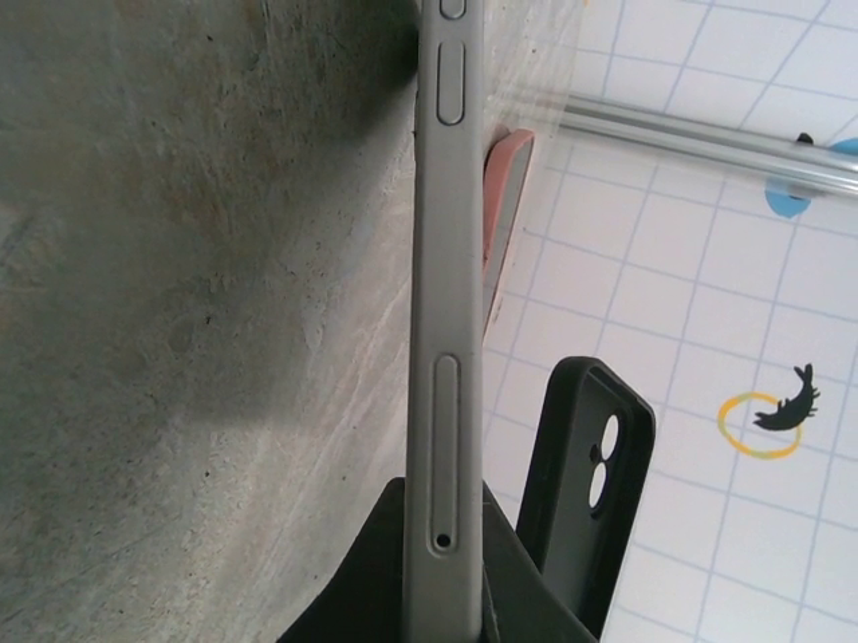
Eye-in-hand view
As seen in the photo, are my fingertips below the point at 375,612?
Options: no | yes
no
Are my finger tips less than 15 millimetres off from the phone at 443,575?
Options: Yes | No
No
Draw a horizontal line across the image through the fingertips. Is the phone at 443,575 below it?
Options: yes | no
yes
